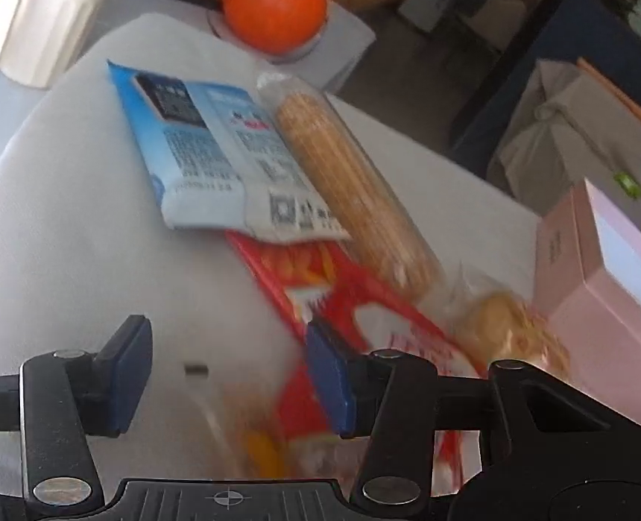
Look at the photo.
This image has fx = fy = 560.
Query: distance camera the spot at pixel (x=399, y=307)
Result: About 24.9 centimetres.
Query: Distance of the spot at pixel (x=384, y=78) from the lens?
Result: About 258.8 centimetres.
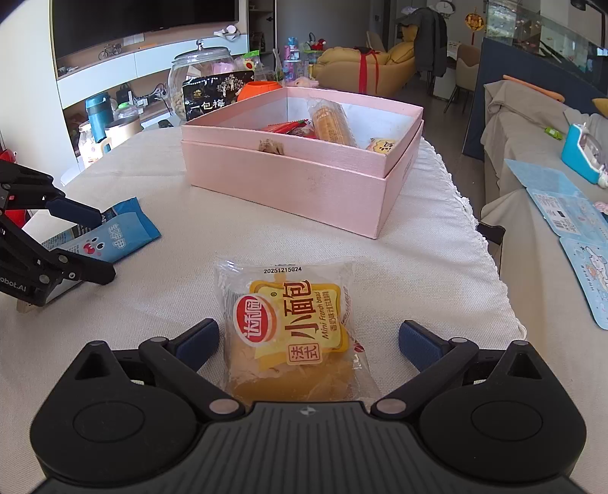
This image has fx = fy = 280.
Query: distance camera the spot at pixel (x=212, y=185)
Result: About 25.7 centimetres.
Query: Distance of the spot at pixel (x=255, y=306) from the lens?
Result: About 12.2 centimetres.
